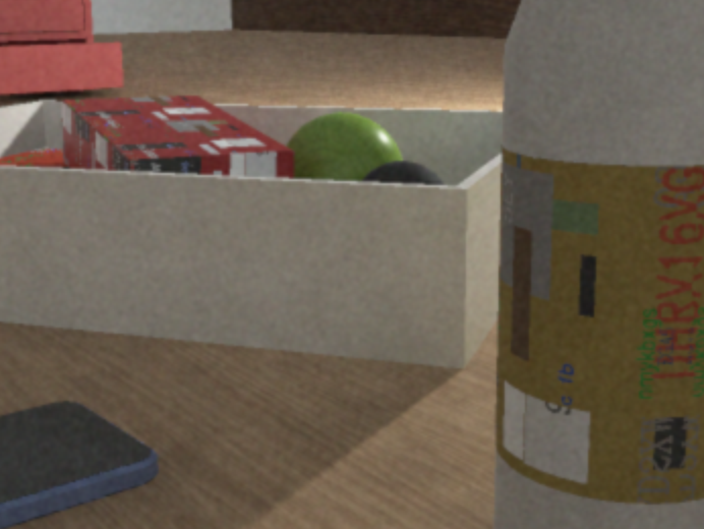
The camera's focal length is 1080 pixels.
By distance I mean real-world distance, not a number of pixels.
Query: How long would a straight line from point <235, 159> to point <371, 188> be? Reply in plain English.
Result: The straight-line distance between point <235, 159> and point <371, 188> is 16.3 centimeters.
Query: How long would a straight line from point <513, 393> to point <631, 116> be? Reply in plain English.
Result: The straight-line distance between point <513, 393> and point <631, 116> is 7.1 centimeters.
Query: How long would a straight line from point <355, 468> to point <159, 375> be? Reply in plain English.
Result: The straight-line distance between point <355, 468> and point <159, 375> is 12.0 centimeters.
